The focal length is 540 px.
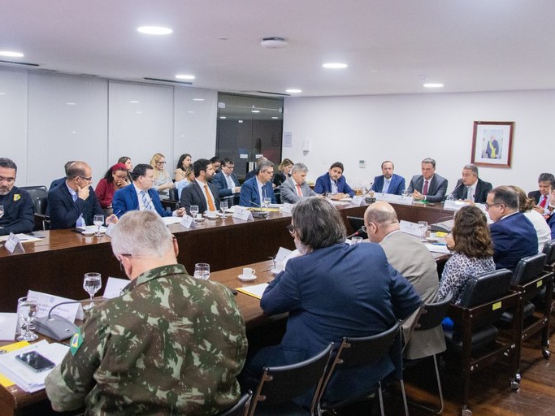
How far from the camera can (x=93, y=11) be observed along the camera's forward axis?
3810mm

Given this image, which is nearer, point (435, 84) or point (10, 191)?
point (10, 191)

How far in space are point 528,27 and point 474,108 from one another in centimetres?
543

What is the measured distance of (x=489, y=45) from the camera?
4579 mm

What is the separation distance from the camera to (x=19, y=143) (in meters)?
7.75

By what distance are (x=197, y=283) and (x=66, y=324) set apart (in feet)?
2.71

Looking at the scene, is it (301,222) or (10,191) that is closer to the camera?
(301,222)

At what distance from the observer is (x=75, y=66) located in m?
7.07

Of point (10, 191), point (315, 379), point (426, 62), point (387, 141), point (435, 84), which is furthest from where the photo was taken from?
point (387, 141)

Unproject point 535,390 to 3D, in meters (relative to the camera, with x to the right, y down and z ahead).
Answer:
(1.74, 1.23, 3.63)

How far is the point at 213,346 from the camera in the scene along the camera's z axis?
5.33ft

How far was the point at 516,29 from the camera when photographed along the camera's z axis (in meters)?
3.90

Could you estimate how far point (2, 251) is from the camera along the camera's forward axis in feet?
11.6

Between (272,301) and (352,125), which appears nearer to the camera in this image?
(272,301)

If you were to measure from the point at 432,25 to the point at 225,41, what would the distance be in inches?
73.9

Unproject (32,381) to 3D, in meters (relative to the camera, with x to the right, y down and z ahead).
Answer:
(-0.79, 0.56, 1.74)

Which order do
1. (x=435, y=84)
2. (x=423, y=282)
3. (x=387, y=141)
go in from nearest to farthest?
(x=423, y=282) → (x=435, y=84) → (x=387, y=141)

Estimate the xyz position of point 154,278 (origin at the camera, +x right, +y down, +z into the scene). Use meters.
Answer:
(-0.37, 0.21, 1.61)

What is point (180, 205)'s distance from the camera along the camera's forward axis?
570 centimetres

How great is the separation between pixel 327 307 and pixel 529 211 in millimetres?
3143

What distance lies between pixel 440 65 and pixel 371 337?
442cm

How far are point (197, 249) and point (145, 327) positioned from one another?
336 cm

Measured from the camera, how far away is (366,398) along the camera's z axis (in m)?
2.64
